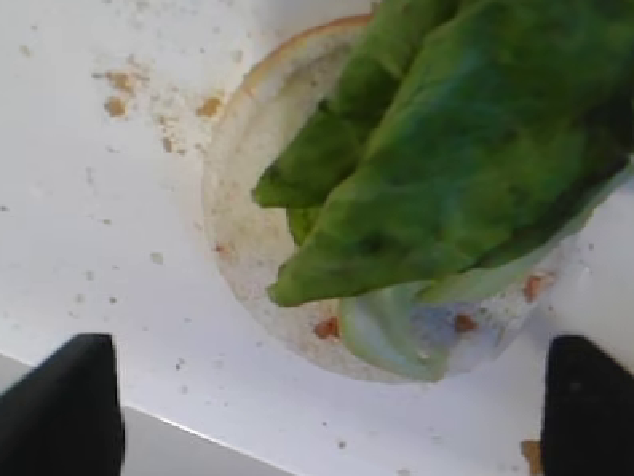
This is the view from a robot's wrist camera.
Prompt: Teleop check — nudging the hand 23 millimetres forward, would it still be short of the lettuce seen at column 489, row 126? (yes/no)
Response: Yes

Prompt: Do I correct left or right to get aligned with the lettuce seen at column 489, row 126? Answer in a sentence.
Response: The lettuce seen at column 489, row 126 is positioned to the gripper's right.

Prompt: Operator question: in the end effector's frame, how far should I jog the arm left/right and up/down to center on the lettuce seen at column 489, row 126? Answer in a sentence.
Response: It's 30 millimetres to the right and 29 millimetres up in the gripper's frame.

